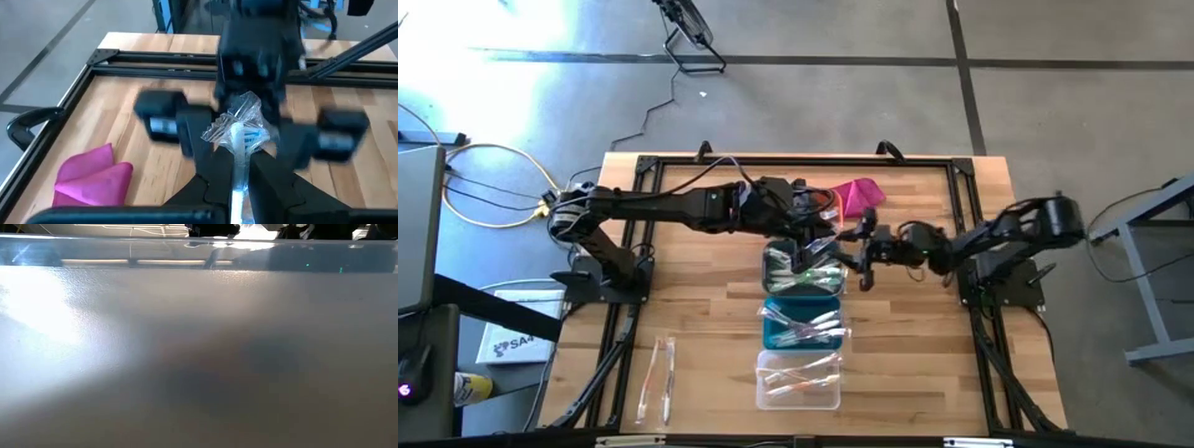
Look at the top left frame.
**quick q: the spot at x=30, y=133 farther from cam than the spot at x=272, y=57?
[A] Yes
[B] No**
[A] Yes

**closer one? the spot at x=156, y=58 / the spot at x=95, y=203
[A] the spot at x=95, y=203
[B] the spot at x=156, y=58**
[A] the spot at x=95, y=203

**how far the spot at x=156, y=58 from the spot at x=269, y=210
[A] 26.7 centimeters
[B] 58.6 centimeters
[C] 39.5 centimeters**
[B] 58.6 centimeters

